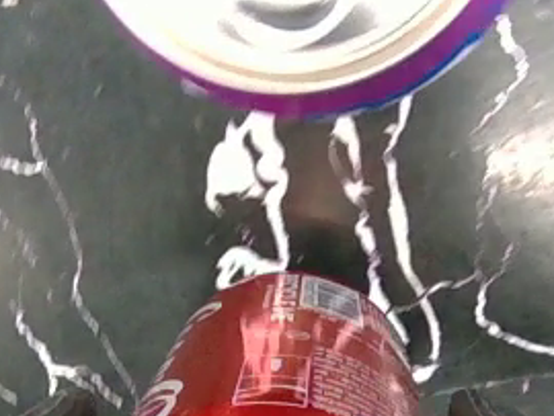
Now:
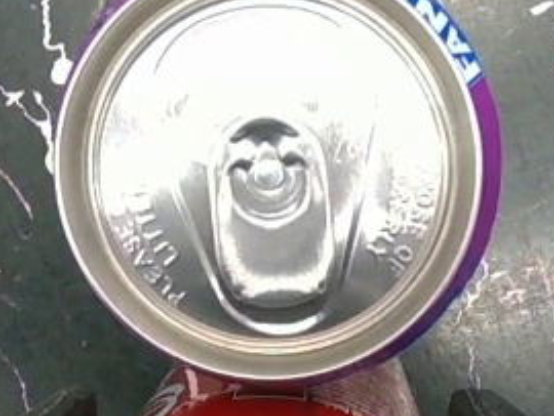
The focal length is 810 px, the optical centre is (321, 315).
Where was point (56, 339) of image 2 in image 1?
[69, 82]
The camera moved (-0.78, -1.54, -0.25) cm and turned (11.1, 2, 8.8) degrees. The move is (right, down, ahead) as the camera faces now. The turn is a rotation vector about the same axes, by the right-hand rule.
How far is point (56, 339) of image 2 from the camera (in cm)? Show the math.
In image 1: (69, 82)
Lens distortion: small
Without the rotation = (69, 82) rotated by (-11.1, -2, -8.8) degrees = (26, 285)
Shift in y = 285 - 339 = -54 px
Pixels from centre = 285 - 315 = -30 px
Depth = (focal length * move down - pixels from centre * move ahead) / shift = (810 * (-1.54) - (-30) * (-0.25)) / (-54) = (-1247.4 - 7.5) / (-54) = -1254.9 / (-54) = 23.2 cm
